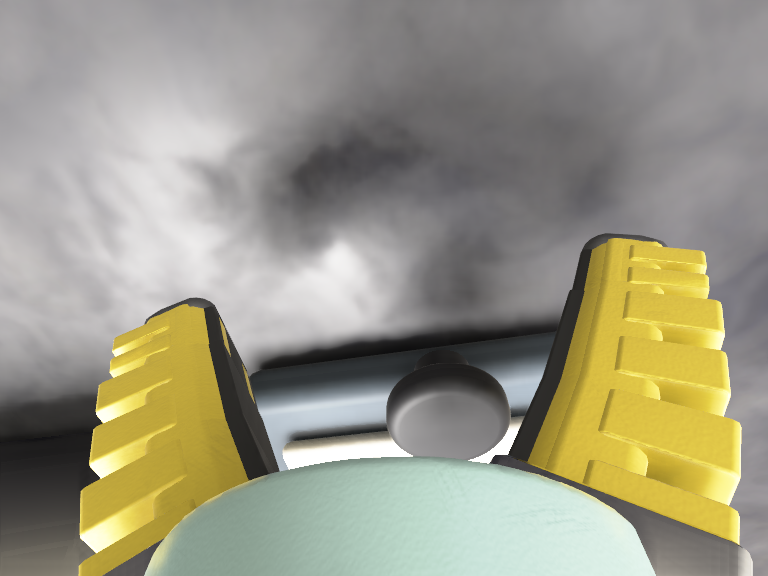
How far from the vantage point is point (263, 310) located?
0.167 m

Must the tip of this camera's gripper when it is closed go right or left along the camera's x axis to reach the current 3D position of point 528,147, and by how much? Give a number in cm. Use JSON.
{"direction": "right", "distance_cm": 3.9}

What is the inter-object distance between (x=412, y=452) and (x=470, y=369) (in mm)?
32

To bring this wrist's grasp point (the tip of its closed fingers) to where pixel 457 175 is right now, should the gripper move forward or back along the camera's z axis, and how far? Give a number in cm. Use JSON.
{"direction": "forward", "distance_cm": 1.9}

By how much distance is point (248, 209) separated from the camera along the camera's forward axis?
0.473 ft

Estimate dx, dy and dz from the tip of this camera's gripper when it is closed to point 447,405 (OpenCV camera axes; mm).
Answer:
(14, 22, 3)

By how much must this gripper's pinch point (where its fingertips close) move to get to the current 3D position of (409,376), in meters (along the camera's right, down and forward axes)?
(0.003, 0.015, 0.007)

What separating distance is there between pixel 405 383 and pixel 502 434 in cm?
3.2

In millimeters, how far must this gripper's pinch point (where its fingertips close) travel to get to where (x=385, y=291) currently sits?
44

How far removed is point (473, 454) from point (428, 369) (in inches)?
1.26

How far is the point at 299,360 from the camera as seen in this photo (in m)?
0.180

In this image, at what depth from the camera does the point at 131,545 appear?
0.199 feet

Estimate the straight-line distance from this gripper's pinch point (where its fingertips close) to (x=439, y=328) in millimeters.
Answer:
55

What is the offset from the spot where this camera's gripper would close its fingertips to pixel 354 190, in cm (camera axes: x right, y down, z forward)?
(-1.3, -4.1, 2.2)

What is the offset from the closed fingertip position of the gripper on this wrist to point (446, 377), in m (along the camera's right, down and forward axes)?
(0.013, 0.014, 0.001)

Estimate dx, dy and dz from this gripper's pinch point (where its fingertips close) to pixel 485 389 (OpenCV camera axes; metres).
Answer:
(0.024, 0.017, 0.002)

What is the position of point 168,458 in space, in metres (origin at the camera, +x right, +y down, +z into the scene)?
(-0.035, 0.028, 0.072)

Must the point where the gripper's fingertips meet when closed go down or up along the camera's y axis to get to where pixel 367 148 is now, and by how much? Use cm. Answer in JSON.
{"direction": "up", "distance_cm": 5.2}

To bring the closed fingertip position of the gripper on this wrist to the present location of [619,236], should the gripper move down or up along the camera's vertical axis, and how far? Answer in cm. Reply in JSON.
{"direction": "up", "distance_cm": 2.2}

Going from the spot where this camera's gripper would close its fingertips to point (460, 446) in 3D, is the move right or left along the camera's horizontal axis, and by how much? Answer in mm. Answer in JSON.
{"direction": "right", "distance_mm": 19}
